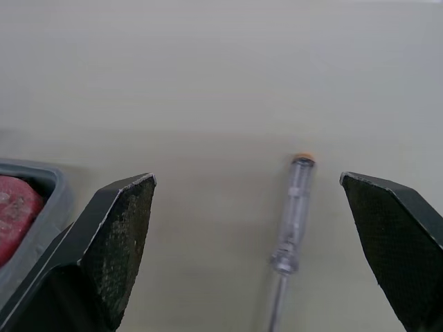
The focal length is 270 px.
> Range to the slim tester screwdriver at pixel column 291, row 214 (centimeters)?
13.5 centimeters
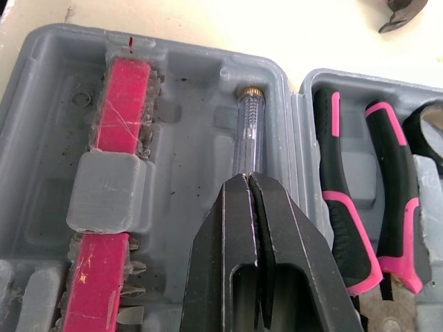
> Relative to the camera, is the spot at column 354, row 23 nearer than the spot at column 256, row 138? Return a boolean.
false
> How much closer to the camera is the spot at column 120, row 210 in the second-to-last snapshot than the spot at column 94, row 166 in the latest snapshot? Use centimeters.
3.3 centimeters
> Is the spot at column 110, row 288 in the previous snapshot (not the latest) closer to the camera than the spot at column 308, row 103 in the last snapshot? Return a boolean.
true
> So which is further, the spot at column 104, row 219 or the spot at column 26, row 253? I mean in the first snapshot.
the spot at column 26, row 253
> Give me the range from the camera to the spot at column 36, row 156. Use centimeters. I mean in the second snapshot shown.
10.8 centimeters
